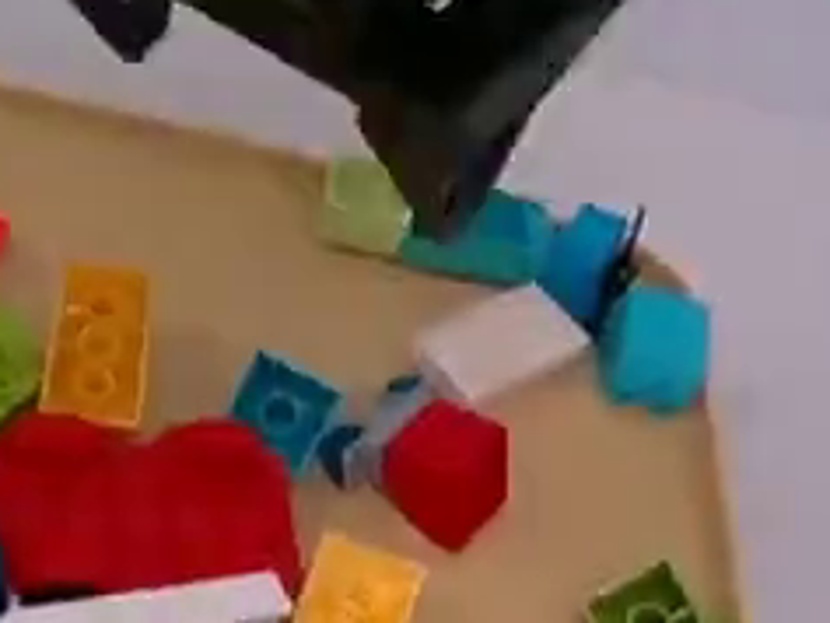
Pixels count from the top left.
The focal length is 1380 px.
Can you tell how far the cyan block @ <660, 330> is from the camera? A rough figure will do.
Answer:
50 cm
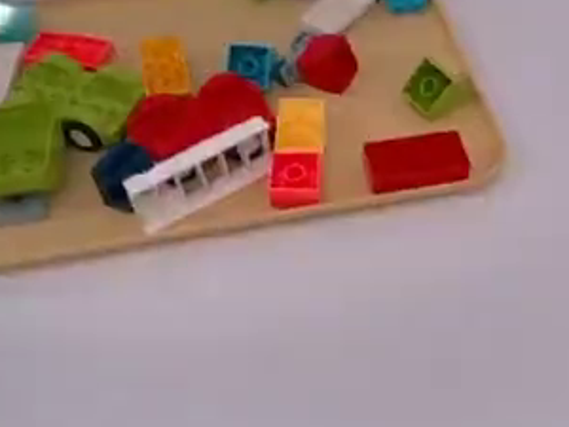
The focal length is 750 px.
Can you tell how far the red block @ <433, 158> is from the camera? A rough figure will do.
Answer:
48 cm
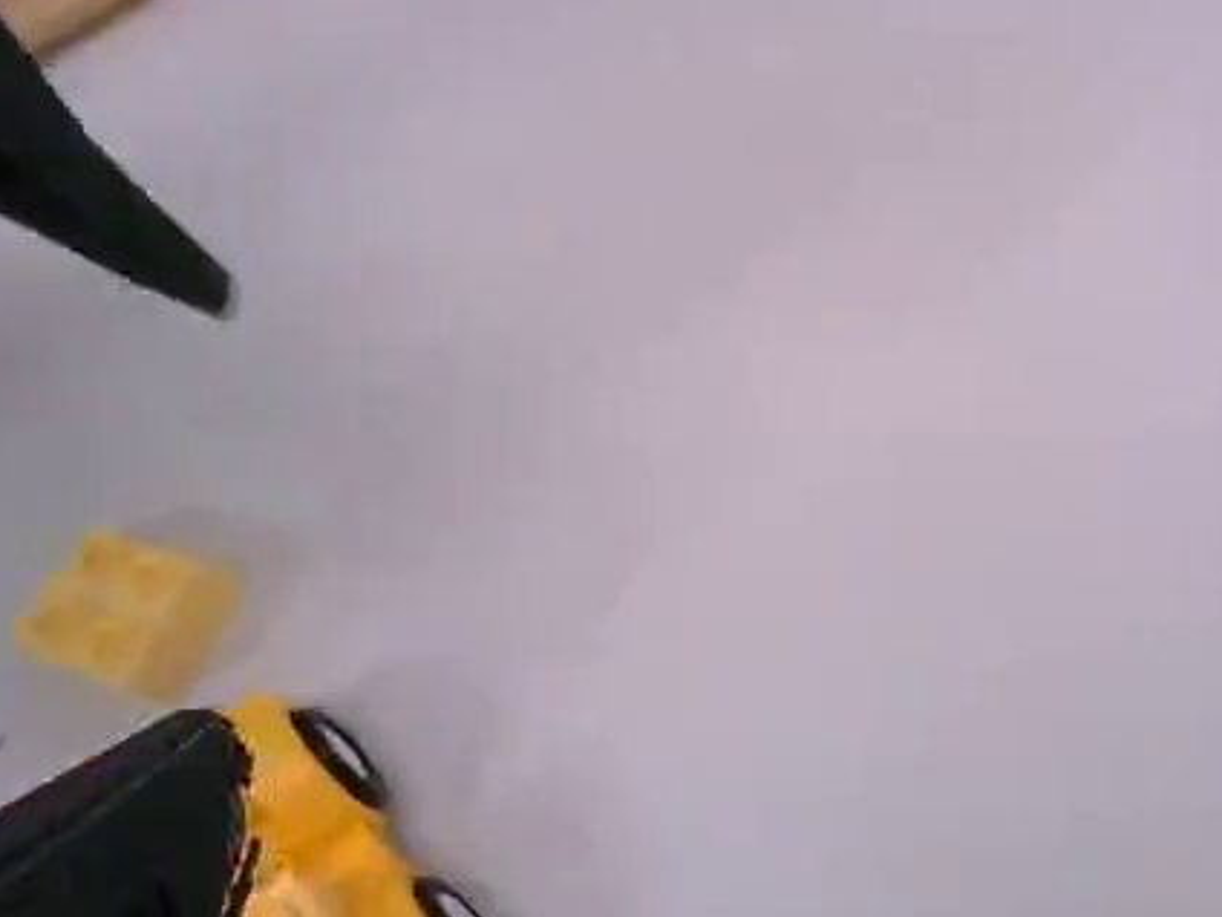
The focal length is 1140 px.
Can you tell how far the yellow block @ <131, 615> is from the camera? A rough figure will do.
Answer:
26 cm
